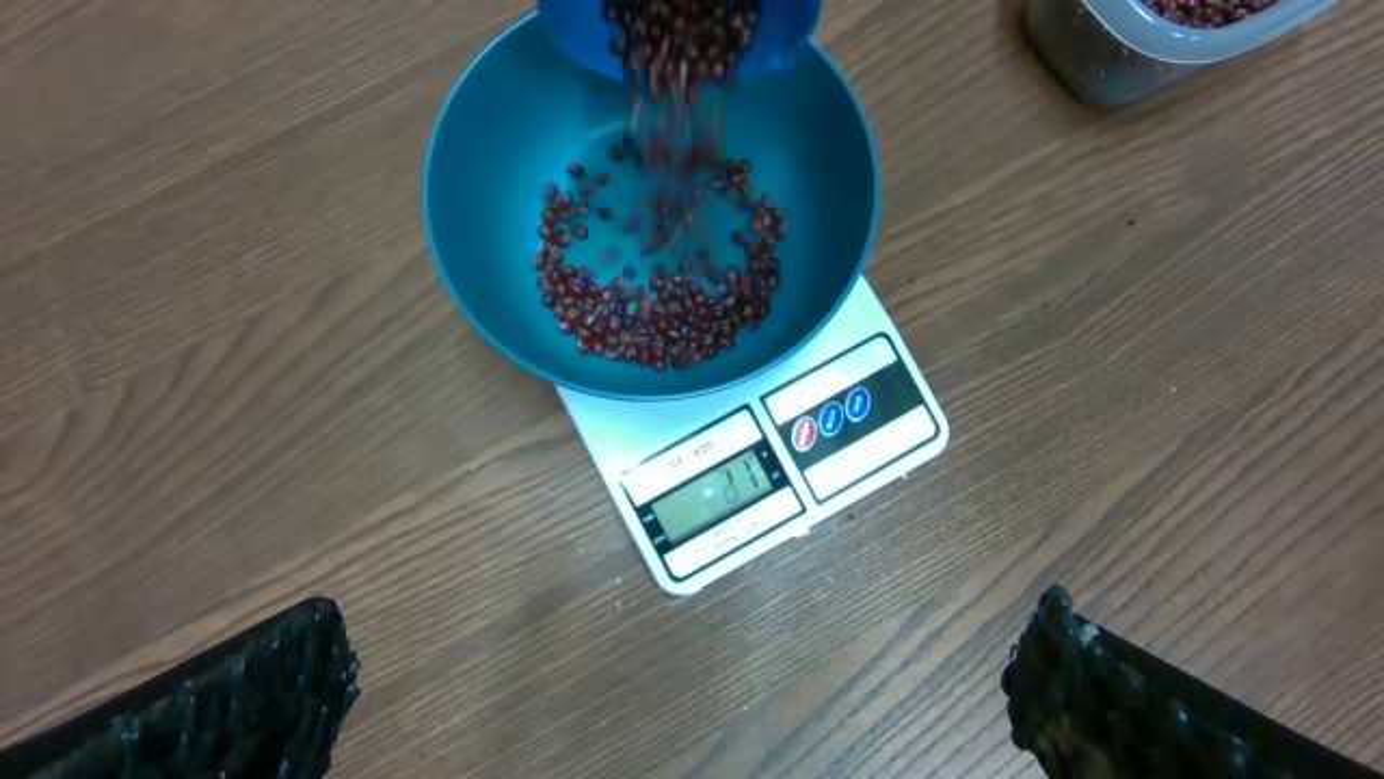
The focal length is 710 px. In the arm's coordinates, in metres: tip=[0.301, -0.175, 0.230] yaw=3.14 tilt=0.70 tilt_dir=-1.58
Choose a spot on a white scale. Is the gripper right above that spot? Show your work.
White scale: pixel (738, 464)
Going straight down, the gripper lands at: (686, 586)
Offset right in the image ≈ 0.023 m
Offset up in the image ≈ 0.054 m
Image right, in the arm's axes = (cos(yaw), sin(yaw)) = (cos(3.14), sin(3.14)) = (-1.000, 0.002)
Image up, in the arm's axes = (-sin(yaw), cos(yaw)) = (-0.002, -1.000)
Move = offset right × image right + offset up × image up = 0.023 × (-1.000, 0.002) + 0.054 × (-0.002, -1.000) = (-0.023, -0.054) m
Target = tip + move = (0.301, -0.175) + (-0.023, -0.054) = (0.278, -0.229) m
Distance to move = √((-0.023)² + (-0.054)²) = 0.059 m
Lined up (within 0.02 m)? 0.059 ≥ 0.02, so no
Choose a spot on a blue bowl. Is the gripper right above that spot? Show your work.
Blue bowl: pixel (535, 111)
Going straight down, the gripper lands at: (686, 586)
Offset right in the image ≈ -0.068 m
Offset up in the image ≈ 0.198 m
Image right, in the arm's axes = (cos(yaw), sin(yaw)) = (cos(3.14), sin(3.14)) = (-1.000, 0.002)
Image up, in the arm's axes = (-sin(yaw), cos(yaw)) = (-0.002, -1.000)
Move = offset right × image right + offset up × image up = -0.068 × (-1.000, 0.002) + 0.198 × (-0.002, -1.000) = (0.068, -0.198) m
Target = tip + move = (0.301, -0.175) + (0.068, -0.198) = (0.369, -0.373) m
Distance to move = √(0.068² + (-0.198)²) = 0.209 m
Lined up (within 0.02 m)? 0.209 ≥ 0.02, so no
